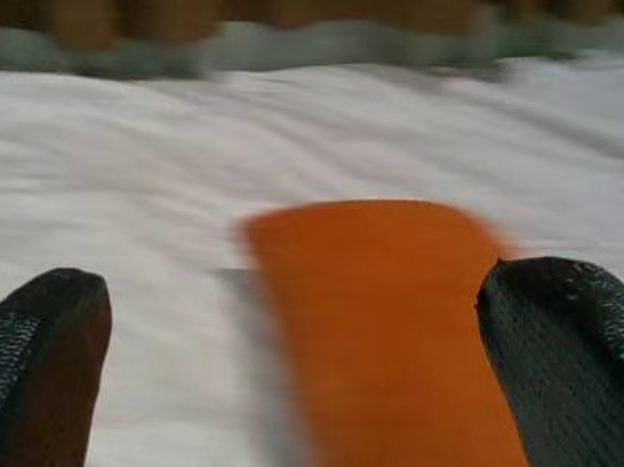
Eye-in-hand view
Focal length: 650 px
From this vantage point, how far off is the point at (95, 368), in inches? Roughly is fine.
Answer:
It's 4 inches away.
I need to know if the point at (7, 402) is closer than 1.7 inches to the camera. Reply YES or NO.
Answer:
NO
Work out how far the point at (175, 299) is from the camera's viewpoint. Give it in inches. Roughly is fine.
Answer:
About 21 inches.
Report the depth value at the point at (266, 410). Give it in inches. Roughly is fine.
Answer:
The depth is 18 inches.
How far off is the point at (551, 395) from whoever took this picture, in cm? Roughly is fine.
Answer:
I'd estimate 8 centimeters.
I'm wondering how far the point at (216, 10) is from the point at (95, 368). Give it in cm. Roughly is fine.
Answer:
Around 88 centimeters, point to point.
